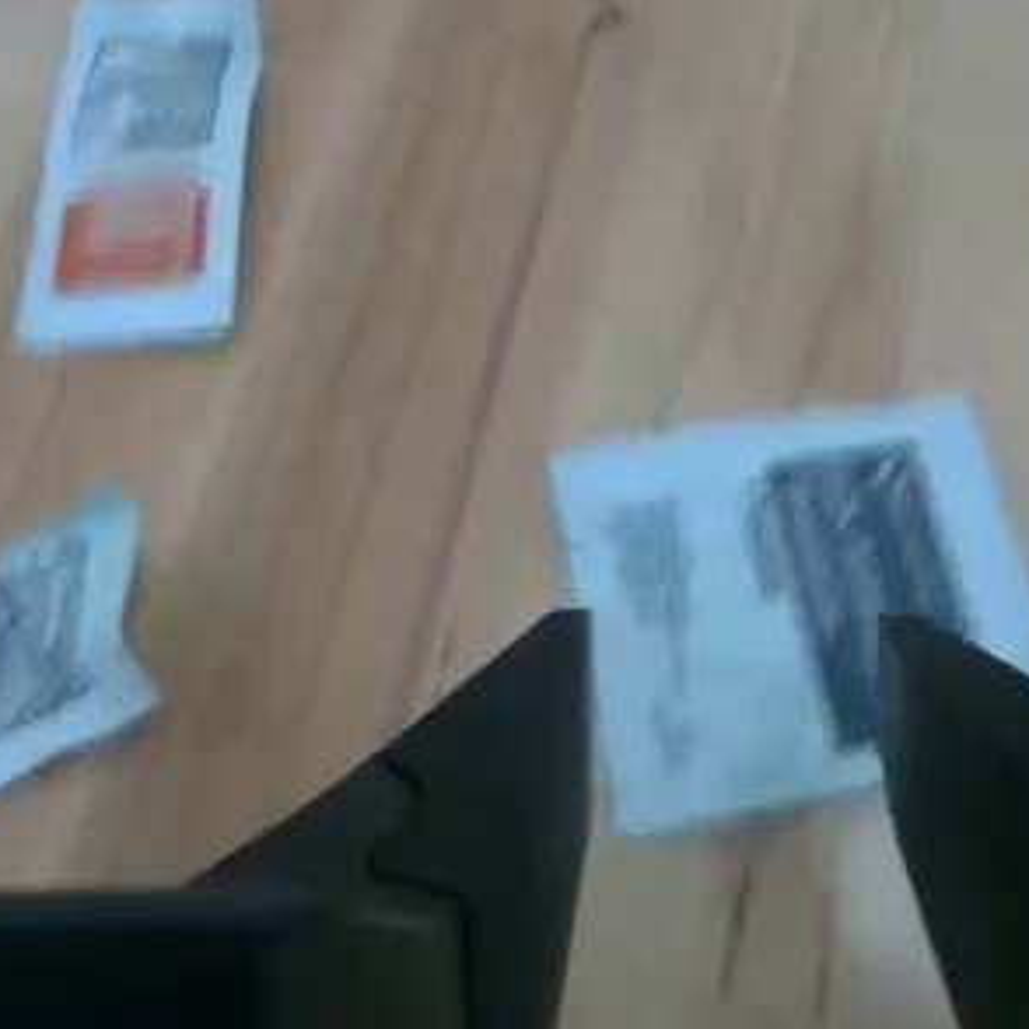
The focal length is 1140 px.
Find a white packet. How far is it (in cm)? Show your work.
Location: (141, 201)
Opposite edges: (48, 155), (246, 178)
Span in the image = √((246 - 48)² + (178 - 155)²) = 199 px
Real span ≈ 3.1 cm
Depth = focal length × real span / span in the image = 1140 × 3.1 / 199 = 17.8 cm
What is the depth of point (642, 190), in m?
0.169
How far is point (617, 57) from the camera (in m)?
0.179
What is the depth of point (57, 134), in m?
0.170
